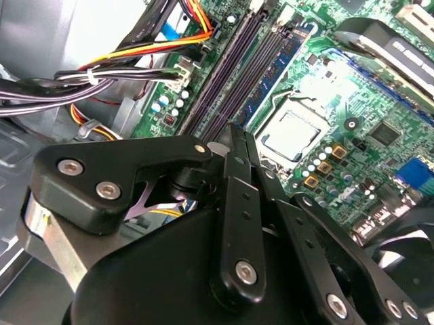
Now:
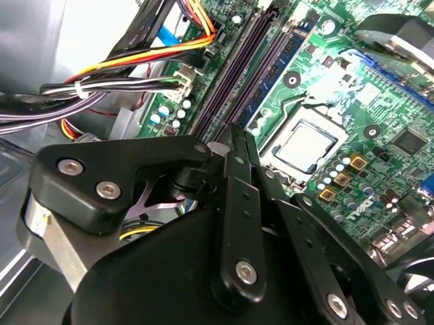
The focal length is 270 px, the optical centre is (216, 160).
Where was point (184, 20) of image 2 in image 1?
[185, 19]
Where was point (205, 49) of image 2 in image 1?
[203, 45]
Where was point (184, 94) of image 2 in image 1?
[182, 85]
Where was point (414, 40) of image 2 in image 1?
[377, 40]
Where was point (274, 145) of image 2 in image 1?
[263, 134]
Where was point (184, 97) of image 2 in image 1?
[182, 87]
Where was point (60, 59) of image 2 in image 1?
[68, 52]
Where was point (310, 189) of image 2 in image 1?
[296, 177]
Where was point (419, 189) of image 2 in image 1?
[394, 177]
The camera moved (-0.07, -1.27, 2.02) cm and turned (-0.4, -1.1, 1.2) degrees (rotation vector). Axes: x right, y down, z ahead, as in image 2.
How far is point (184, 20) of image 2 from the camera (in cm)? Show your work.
In image 1: (185, 19)
Lens distortion: small
Without the rotation = (185, 19) rotated by (0.4, 1.1, -1.2) degrees = (187, 18)
Shift in x = 187 - 184 = 3 px, too small to triangulate
Estimated depth ~ 17.9 cm
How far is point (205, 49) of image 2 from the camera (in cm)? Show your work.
In image 1: (203, 45)
Lens distortion: small
Without the rotation = (203, 45) rotated by (0.4, 1.1, -1.2) degrees = (206, 43)
Shift in y = 43 - 49 = -6 px, too small to triangulate
Estimated depth ~ 17.4 cm
